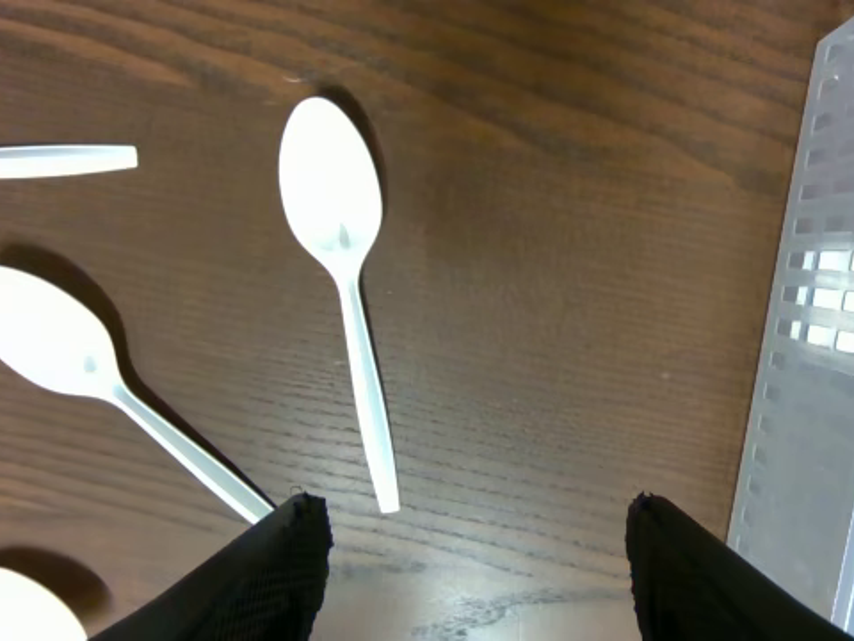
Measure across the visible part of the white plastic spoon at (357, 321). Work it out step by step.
Real size ≈ 17.2 cm
Endpoints: (312, 96), (395, 512)
Apparent size = √((395 - 312)² + (512 - 96)²) = 424 px
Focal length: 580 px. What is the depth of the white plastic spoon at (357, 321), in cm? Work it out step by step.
Depth = focal length · real size / apparent size = 580 · 17.2 / 424 = 23.5 cm
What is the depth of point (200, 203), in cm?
22.8
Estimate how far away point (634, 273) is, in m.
0.242
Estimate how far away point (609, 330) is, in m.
0.244
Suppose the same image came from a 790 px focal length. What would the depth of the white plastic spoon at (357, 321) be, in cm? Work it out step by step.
Depth = focal length · real size / apparent size = 790 · 17.2 / 424 = 32.0 cm
